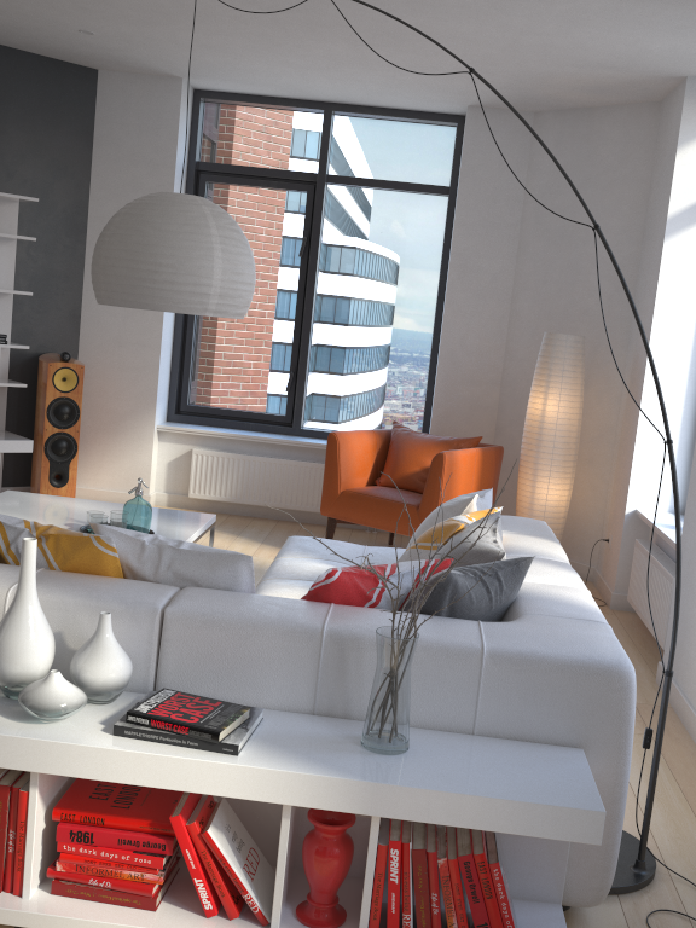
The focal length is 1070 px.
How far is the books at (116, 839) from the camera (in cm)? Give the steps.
Opposite edges: (56, 832), (173, 845)
Real size ≈ 29.1 cm
Size in pixels = √((173 − 56)² + (845 − 832)²) = 118 px
Depth = focal length × real size ÷ size in pixels = 1070 × 29.1 ÷ 118 = 263.9 cm
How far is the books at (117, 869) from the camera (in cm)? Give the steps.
Opposite edges: (57, 863), (175, 864)
Real size ≈ 29.1 cm
Size in pixels = √((175 − 57)² + (864 − 863)²) = 118 px
Depth = focal length × real size ÷ size in pixels = 1070 × 29.1 ÷ 118 = 263.9 cm
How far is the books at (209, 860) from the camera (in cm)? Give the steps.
Opposite edges: (202, 798), (235, 919)
Real size ≈ 30.4 cm
Size in pixels = √((235 − 202)² + (919 − 798)²) = 125 px
Depth = focal length × real size ÷ size in pixels = 1070 × 30.4 ÷ 125 = 260.2 cm
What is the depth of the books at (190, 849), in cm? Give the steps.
Opposite edges: (189, 792), (207, 917)
Real size ≈ 30.8 cm
Size in pixels = √((207 − 189)² + (917 − 792)²) = 126 px
Depth = focal length × real size ÷ size in pixels = 1070 × 30.8 ÷ 126 = 261.6 cm
